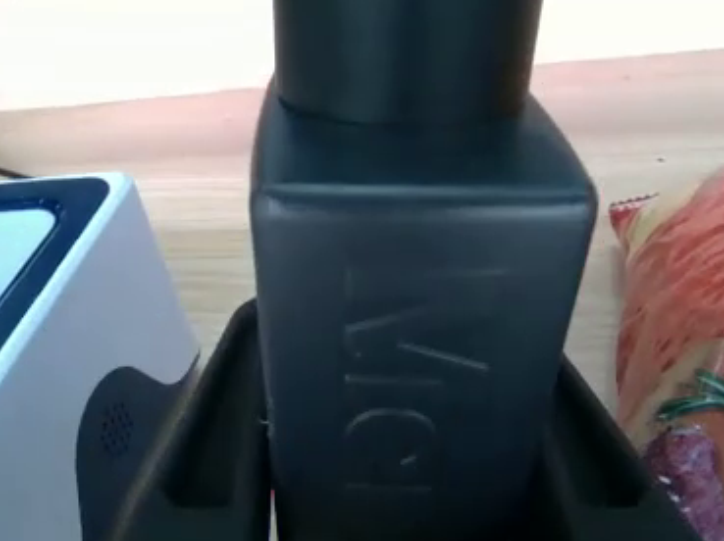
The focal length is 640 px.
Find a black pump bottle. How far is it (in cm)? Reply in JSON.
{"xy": [422, 193], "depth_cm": 6.2}
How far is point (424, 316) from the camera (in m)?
0.07
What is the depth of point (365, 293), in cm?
6.8
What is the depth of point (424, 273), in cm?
6.6
